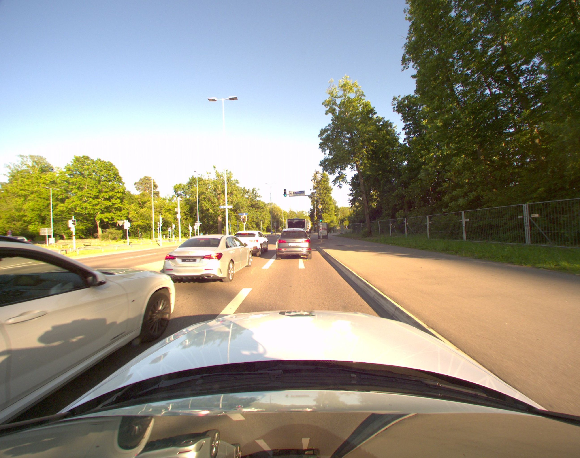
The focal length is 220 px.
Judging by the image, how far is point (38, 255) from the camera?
74.4 inches

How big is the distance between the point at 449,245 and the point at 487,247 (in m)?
2.09

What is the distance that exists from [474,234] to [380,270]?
10.9 meters

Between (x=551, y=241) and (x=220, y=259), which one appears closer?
(x=220, y=259)

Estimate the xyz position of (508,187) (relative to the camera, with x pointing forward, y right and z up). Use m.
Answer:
(12.56, 12.43, 2.28)

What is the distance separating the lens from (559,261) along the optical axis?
238 inches

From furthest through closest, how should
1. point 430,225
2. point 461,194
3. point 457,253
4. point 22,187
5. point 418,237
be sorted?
point 22,187
point 418,237
point 430,225
point 461,194
point 457,253

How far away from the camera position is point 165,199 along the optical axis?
75.3 metres

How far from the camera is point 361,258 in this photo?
969 centimetres

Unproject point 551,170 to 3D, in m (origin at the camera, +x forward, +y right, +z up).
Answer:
(10.70, 12.72, 2.80)

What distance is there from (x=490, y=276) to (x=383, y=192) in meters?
25.1

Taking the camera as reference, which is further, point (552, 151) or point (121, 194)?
point (121, 194)

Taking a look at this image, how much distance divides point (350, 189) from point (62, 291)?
122ft

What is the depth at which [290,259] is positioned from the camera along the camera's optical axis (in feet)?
36.6

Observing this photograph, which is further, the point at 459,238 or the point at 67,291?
the point at 459,238

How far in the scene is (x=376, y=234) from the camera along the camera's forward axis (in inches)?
1121

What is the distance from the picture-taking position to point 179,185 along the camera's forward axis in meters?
75.5

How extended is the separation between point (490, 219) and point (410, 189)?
9731 millimetres

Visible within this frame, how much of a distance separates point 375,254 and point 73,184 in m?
69.8

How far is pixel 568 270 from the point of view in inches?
217

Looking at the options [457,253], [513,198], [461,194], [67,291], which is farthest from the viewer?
[461,194]

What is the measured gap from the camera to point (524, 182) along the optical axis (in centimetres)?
1041

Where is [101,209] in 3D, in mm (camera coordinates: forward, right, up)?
(57399, -51048, 4676)
